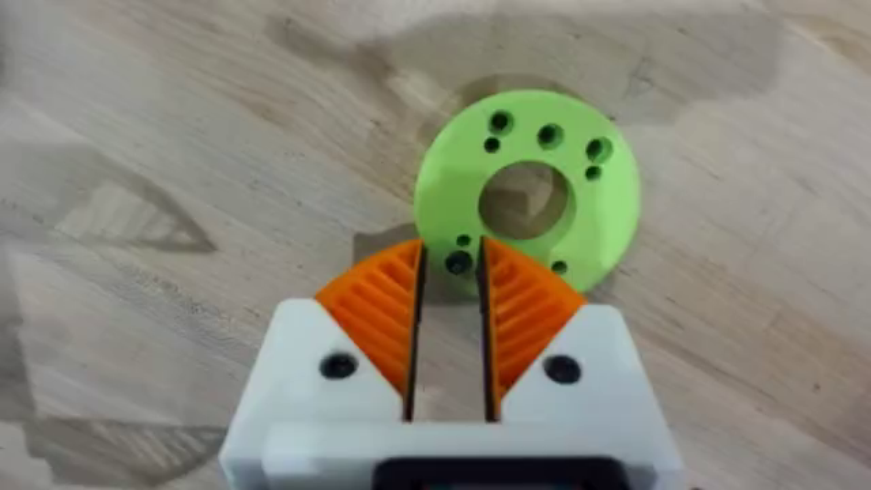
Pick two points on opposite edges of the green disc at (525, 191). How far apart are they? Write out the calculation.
Real size ~ 8.7 cm
Opposite edges: (414, 195), (640, 187)
Apparent size = sqrt((640 - 414)**2 + (195 - 187)**2) = 226 px
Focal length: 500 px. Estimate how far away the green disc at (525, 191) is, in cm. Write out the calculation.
Depth = focal length * real size / apparent size = 500 * 8.7 / 226 = 19.2 cm
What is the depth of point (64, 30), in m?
0.20
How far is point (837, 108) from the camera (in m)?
0.20
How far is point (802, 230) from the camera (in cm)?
21.2
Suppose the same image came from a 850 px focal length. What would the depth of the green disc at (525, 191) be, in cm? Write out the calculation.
Depth = focal length * real size / apparent size = 850 * 8.7 / 226 = 32.7 cm
